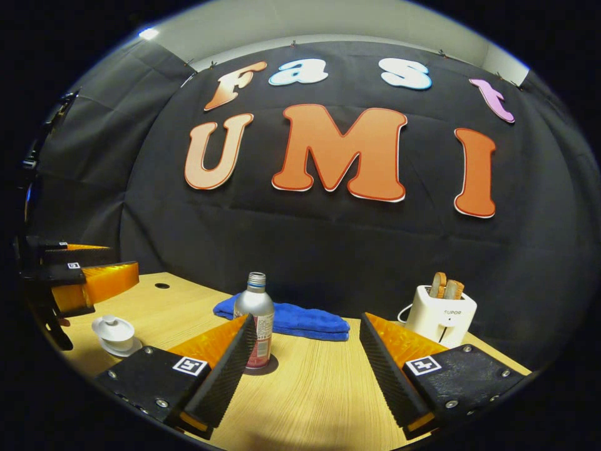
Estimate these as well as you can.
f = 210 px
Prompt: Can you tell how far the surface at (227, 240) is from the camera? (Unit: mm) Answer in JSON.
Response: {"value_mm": 552}

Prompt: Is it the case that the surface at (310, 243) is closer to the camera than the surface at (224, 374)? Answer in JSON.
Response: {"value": false}

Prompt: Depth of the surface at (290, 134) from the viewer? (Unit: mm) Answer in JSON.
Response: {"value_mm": 497}

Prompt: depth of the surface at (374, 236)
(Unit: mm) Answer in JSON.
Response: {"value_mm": 443}

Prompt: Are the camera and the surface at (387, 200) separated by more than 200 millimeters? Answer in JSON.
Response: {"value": true}

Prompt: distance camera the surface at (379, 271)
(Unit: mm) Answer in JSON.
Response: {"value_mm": 444}

